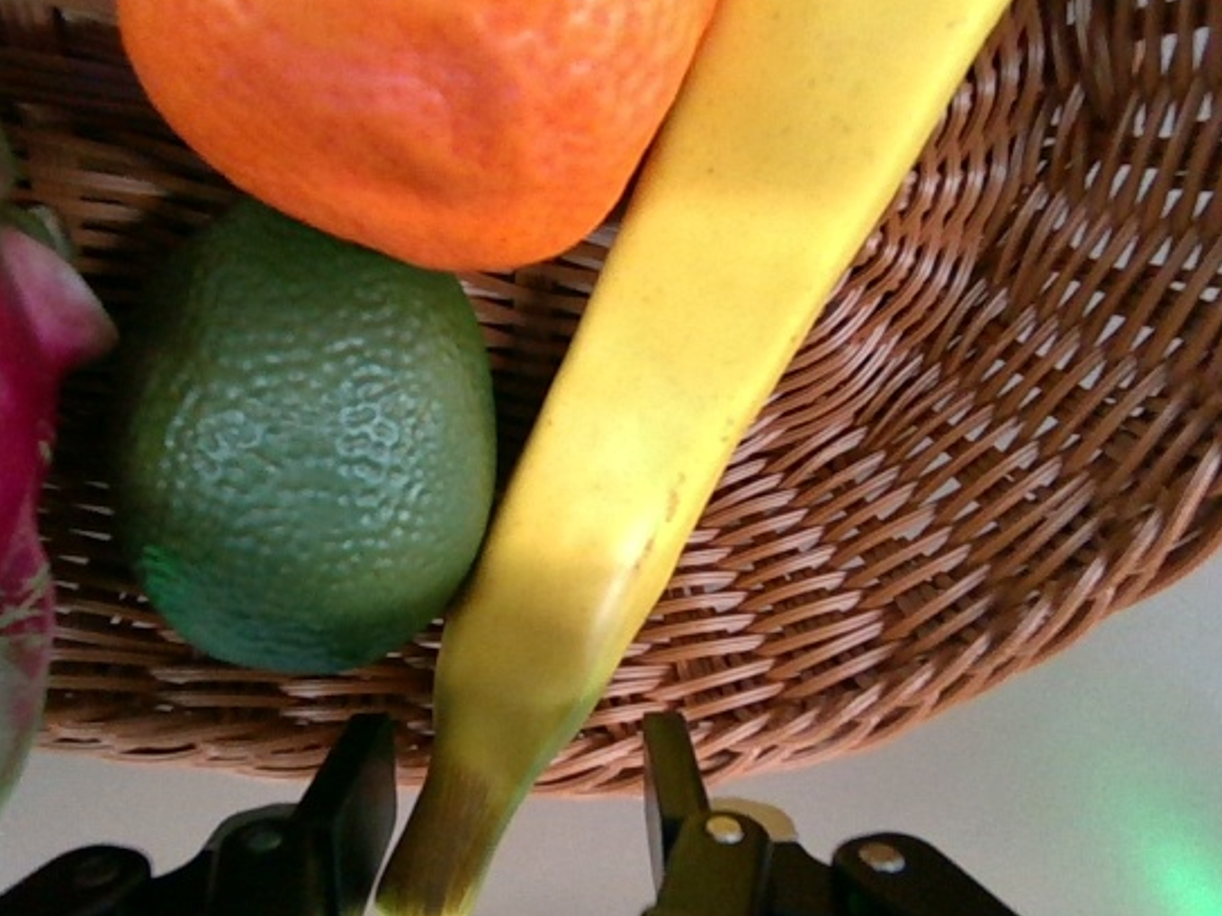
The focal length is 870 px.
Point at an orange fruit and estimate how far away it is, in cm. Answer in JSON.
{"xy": [412, 52], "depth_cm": 9.0}
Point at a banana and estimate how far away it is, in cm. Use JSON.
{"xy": [716, 322], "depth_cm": 13.7}
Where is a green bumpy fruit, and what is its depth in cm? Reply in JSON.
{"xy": [311, 469], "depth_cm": 12.6}
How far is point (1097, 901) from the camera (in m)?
0.353
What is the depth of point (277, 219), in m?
0.125
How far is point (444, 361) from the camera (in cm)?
13.0
